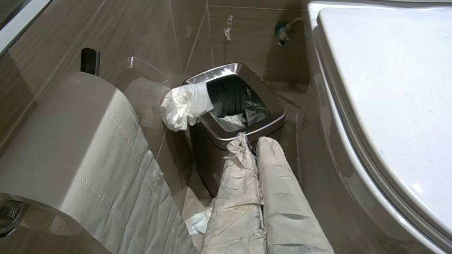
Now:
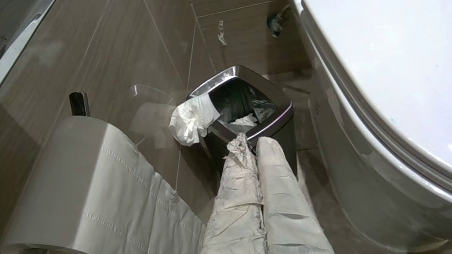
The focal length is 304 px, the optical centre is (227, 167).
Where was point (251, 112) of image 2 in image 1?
[241, 112]
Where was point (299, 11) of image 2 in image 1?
[312, 27]
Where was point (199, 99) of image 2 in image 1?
[195, 87]
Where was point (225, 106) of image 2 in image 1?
[218, 100]
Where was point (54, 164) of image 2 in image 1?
[53, 117]
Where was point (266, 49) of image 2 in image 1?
[267, 54]
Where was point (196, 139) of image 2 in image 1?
[184, 126]
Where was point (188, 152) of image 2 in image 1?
[171, 137]
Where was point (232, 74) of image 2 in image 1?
[233, 70]
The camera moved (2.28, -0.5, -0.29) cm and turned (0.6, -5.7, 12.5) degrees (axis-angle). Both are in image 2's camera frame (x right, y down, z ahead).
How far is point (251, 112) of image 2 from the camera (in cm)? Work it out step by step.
In image 1: (241, 112)
Lens distortion: small
Corrected for the turn = (241, 112) rotated by (-0.6, 5.7, -12.5) degrees = (259, 110)
Disparity in x = 259 - 251 = 8 px, too small to triangulate
Depth by eye ~ 80.6 cm
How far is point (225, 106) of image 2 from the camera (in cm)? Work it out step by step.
In image 1: (218, 100)
Lens distortion: small
Corrected for the turn = (218, 100) rotated by (-0.6, 5.7, -12.5) degrees = (234, 104)
Disparity in x = 234 - 225 = 9 px, too small to triangulate
Depth by eye ~ 79.1 cm
